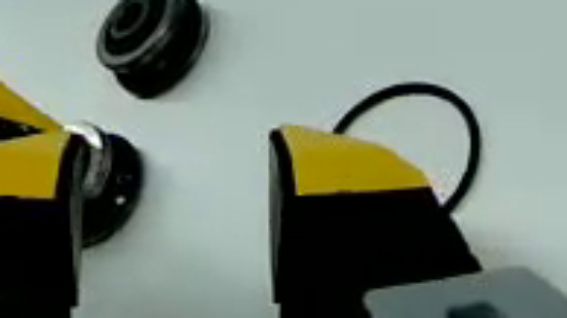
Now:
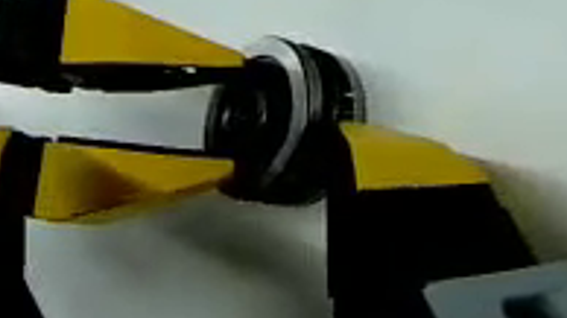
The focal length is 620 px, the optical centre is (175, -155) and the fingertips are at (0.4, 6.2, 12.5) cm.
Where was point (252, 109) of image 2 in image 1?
[72, 168]
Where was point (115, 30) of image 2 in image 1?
out of view
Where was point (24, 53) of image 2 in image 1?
out of view
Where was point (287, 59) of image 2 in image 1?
[94, 141]
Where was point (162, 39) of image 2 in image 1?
[14, 104]
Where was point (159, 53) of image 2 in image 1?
[0, 117]
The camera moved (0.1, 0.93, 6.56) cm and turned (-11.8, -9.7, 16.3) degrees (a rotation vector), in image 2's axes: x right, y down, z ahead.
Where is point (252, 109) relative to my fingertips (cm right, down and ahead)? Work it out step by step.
In image 1: (72, 168)
Lens distortion: too large to triangulate
Depth ≈ 13.2 cm
Right of the camera ≈ 1.8 cm
Down from the camera ≈ 6.1 cm
From the fingertips = (right, down, depth) − fingertips = (1.8, 6.1, 13.2) − (0.4, 6.2, 12.5) = (1.4, -0.1, 0.7) cm
If I closed now, would that point be between the fingertips? maybe
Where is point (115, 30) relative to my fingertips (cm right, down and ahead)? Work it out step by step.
In image 1: out of view, so can't triangulate
Depth ≈ 14.7 cm
Right of the camera ≈ -1.5 cm
Down from the camera ≈ 4.6 cm
From the fingertips = (right, down, depth) − fingertips = (-1.5, 4.6, 14.7) − (0.4, 6.2, 12.5) = (-1.9, -1.6, 2.2) cm
If I closed now, would that point be between the fingertips? no
